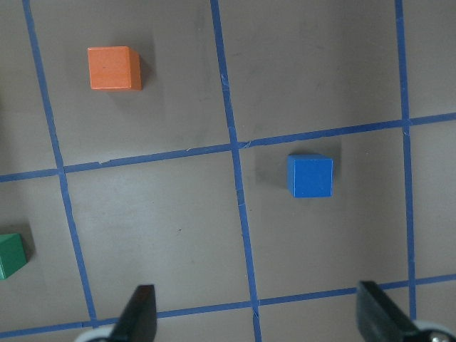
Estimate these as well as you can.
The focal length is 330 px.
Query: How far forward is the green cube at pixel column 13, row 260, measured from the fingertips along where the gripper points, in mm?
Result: 288 mm
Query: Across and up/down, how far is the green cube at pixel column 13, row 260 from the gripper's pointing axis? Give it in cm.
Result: left by 31.3 cm / down by 9.9 cm
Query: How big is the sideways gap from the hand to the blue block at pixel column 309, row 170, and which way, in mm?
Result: right by 87 mm
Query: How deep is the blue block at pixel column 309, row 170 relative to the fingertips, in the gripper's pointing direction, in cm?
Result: 26.0 cm
